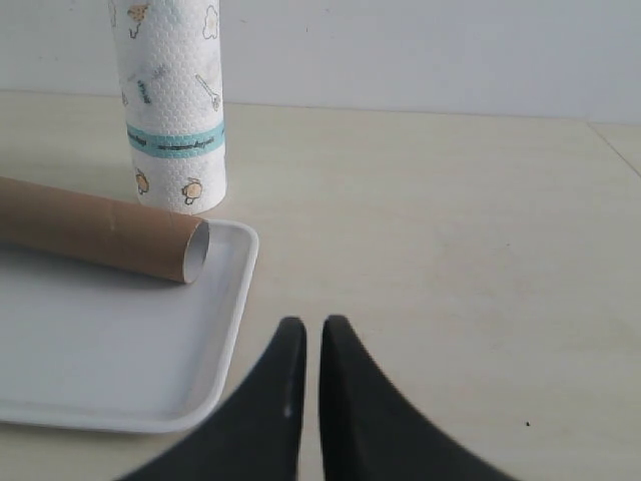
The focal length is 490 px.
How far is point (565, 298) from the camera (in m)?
0.382
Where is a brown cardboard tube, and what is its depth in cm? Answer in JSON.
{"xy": [134, 237], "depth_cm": 35.4}
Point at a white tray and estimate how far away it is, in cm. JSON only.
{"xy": [110, 350], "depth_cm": 32.3}
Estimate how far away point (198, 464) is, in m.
0.061
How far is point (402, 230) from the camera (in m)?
0.446
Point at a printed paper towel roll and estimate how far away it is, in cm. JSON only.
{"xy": [167, 39], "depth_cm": 36.3}
